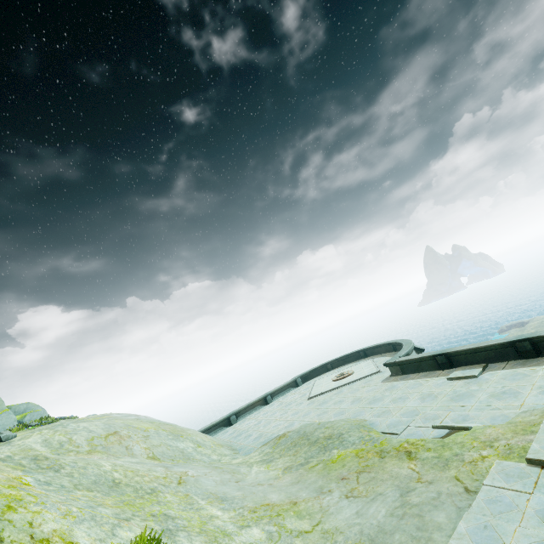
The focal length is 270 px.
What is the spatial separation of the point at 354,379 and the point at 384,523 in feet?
50.2

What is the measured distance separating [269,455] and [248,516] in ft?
18.9

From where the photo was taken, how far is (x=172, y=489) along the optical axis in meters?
7.71

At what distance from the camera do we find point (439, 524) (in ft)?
16.4

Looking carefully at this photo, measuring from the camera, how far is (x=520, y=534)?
4113 mm

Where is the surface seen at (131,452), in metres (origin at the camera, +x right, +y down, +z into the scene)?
(-6.28, 8.06, 12.14)

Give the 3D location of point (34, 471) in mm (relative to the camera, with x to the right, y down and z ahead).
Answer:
(-5527, 4637, 6328)

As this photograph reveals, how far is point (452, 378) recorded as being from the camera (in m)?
12.7

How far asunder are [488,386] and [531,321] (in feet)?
170

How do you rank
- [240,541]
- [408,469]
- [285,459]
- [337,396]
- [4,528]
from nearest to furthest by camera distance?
[4,528], [240,541], [408,469], [285,459], [337,396]

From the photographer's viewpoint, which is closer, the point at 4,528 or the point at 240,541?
the point at 4,528

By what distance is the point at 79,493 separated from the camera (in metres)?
5.93

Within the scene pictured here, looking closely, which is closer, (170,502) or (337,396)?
(170,502)

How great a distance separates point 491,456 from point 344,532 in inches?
145

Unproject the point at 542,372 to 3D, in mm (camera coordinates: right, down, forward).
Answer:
(9961, 3706, 10008)

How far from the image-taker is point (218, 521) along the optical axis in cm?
644

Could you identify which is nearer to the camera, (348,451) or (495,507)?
(495,507)

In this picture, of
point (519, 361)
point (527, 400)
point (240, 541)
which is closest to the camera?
point (240, 541)

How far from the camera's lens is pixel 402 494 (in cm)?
616

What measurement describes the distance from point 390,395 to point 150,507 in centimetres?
1190

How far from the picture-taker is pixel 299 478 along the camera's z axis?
8617mm

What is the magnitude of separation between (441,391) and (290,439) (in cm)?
719

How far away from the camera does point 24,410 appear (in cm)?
1927
